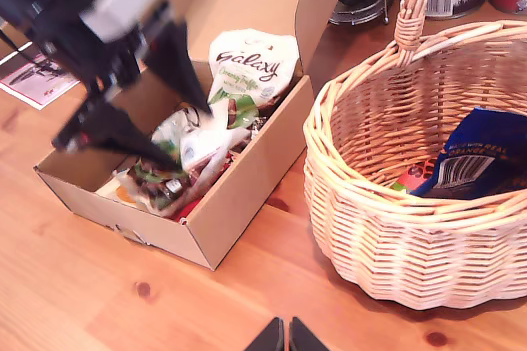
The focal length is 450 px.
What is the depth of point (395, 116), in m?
0.379
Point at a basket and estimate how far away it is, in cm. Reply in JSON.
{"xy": [419, 253], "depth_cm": 26.3}
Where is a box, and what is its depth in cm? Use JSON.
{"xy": [204, 236], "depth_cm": 36.5}
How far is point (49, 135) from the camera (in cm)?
60.2
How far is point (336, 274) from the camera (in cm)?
37.0
